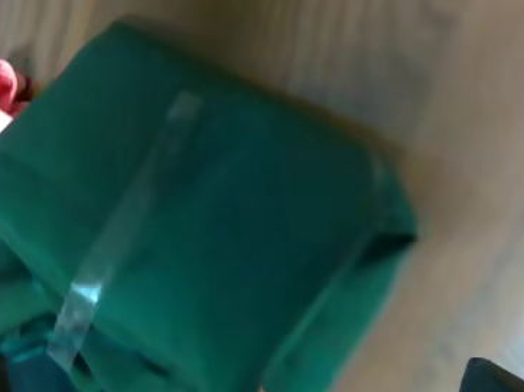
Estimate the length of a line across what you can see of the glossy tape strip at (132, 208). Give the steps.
Actual size ≈ 12.2 cm
Endpoints: (52, 358), (194, 95)
Size in the image = √((194 − 52)² + (358 − 95)²) = 299 px
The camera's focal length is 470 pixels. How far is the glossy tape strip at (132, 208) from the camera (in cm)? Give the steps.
Depth = focal length × actual size ÷ size in the image = 470 × 12.2 ÷ 299 = 19.2 cm
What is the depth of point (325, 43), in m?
0.19
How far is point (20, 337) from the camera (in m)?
0.19
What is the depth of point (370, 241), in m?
0.17
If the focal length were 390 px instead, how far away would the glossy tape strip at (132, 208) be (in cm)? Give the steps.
Depth = focal length × actual size ÷ size in the image = 390 × 12.2 ÷ 299 = 15.9 cm
